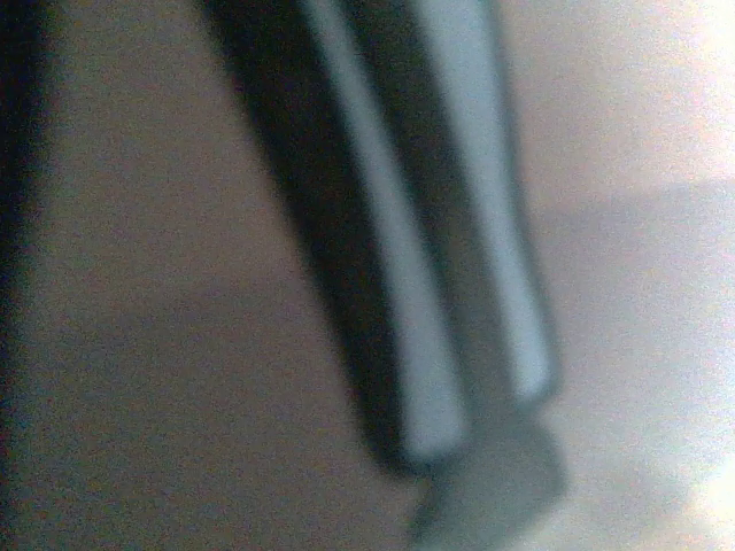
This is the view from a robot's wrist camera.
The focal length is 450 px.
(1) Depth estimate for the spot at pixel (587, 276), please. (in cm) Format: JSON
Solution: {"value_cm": 14.8}
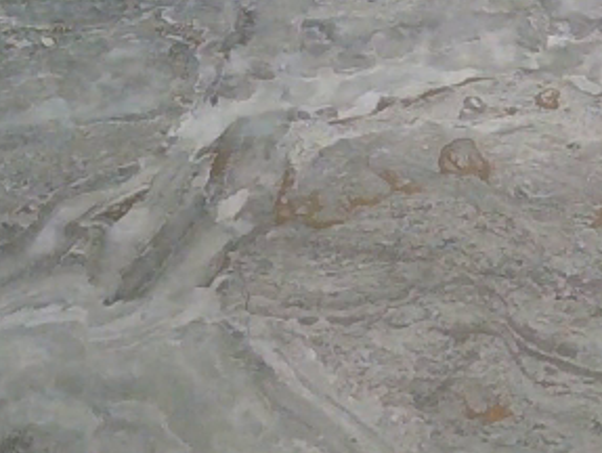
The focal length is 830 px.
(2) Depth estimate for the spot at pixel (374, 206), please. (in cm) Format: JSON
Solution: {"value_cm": 21.0}
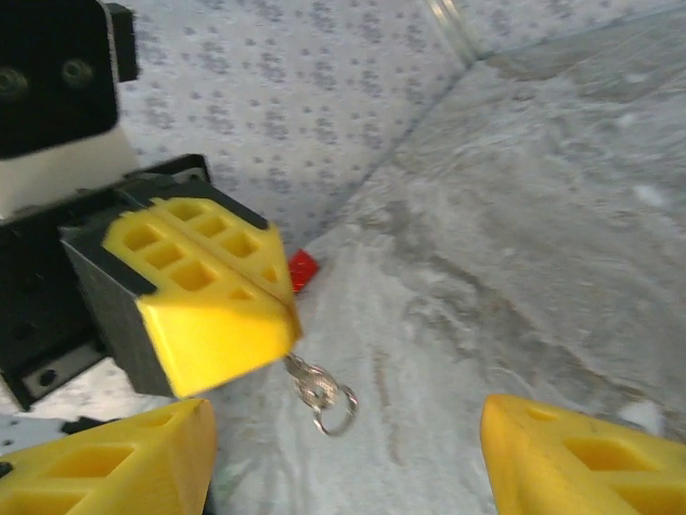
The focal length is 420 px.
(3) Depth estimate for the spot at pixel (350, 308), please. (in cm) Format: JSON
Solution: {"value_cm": 49.3}
